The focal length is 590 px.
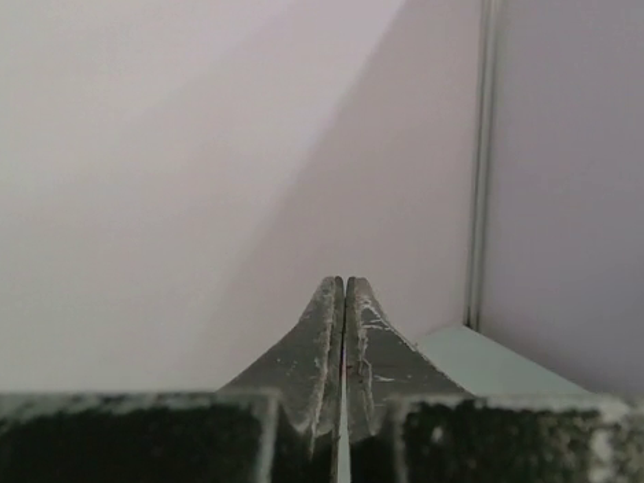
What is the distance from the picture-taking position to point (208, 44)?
823mm

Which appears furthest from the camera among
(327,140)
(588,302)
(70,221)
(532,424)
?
(588,302)

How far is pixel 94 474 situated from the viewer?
32mm

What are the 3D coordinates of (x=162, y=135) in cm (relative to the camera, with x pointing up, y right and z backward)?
(14.9, -22.1, -82.8)

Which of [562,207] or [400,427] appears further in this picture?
[562,207]

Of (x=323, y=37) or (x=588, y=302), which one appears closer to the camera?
(x=323, y=37)

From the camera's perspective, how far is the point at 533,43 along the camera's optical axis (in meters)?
1.04

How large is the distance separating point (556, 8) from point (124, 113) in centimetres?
73.9

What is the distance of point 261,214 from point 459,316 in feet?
1.92

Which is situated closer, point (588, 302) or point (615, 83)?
point (615, 83)

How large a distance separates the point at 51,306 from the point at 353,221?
507 millimetres

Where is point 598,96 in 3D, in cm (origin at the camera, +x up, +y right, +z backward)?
(24.6, 46.9, -96.5)

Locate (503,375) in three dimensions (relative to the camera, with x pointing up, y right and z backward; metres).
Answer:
(-0.255, 0.346, -1.117)

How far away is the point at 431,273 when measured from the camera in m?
1.23

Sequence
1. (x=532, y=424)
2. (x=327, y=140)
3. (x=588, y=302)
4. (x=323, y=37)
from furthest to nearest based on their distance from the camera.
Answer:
(x=588, y=302) → (x=327, y=140) → (x=323, y=37) → (x=532, y=424)

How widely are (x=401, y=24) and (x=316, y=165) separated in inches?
11.37

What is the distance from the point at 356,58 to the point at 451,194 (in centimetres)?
36.8

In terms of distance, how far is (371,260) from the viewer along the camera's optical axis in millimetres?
1117

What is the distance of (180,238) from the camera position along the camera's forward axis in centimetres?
88.8

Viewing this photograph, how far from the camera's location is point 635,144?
0.93 meters

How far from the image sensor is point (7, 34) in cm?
69.1

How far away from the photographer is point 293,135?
3.098ft

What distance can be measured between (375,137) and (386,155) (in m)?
0.04
